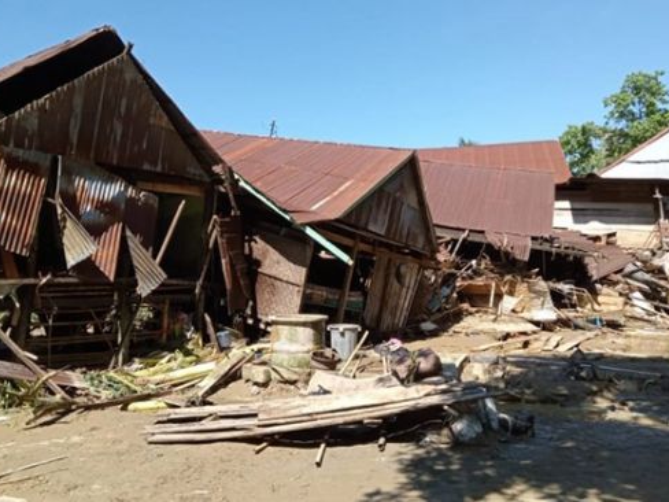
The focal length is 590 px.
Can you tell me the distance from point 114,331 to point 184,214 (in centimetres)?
314

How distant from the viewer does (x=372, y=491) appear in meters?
5.29

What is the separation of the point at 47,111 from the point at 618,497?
8.91 metres

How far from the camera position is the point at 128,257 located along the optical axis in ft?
33.9

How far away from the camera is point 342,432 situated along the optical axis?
269 inches

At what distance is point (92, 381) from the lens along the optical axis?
27.9 ft

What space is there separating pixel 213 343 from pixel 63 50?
224 inches

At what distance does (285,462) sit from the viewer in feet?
20.2

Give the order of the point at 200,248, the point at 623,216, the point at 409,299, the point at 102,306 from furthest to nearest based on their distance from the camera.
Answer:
the point at 623,216, the point at 409,299, the point at 200,248, the point at 102,306

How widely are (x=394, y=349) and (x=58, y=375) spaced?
503 centimetres

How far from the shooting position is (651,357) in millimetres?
13106

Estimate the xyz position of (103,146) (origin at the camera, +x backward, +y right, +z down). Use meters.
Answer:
(-9.85, -3.83, -1.74)

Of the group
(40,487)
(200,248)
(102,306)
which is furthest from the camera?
(200,248)

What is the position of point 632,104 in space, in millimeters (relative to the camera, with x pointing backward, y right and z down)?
(-41935, 21249, -10403)

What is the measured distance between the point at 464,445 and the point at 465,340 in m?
9.56

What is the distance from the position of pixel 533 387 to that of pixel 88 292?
740cm

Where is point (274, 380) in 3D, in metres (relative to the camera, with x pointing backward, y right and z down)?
(-9.26, -0.93, 2.03)

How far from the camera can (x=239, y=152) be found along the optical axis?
16.1 m

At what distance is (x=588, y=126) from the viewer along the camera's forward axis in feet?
136

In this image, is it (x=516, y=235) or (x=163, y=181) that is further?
(x=516, y=235)

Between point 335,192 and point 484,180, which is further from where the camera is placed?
point 484,180

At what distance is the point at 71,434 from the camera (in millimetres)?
6974

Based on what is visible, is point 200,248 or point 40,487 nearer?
point 40,487
